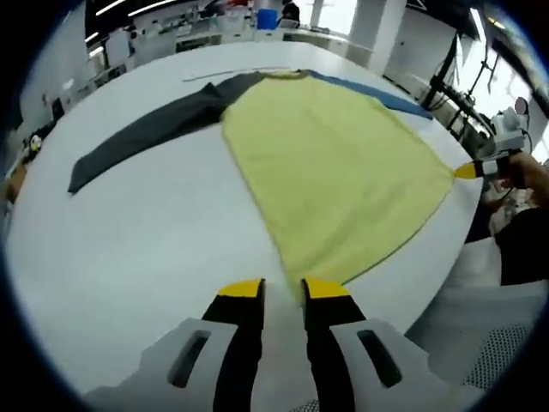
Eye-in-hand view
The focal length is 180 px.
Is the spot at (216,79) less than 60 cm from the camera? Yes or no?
Yes.
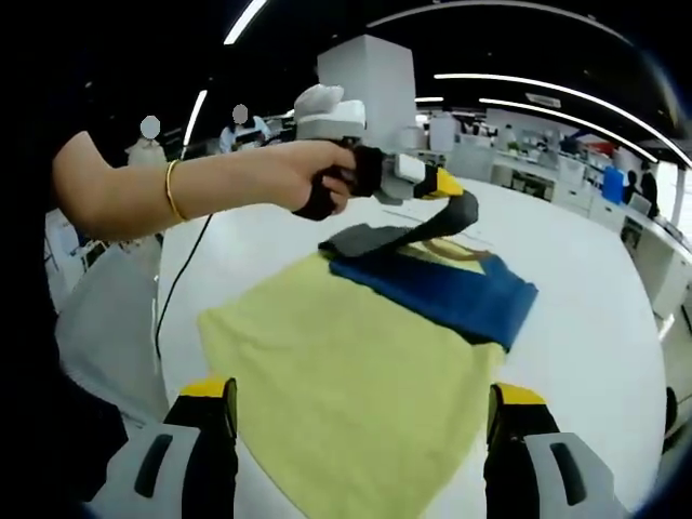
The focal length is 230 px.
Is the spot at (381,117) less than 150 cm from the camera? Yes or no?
No.
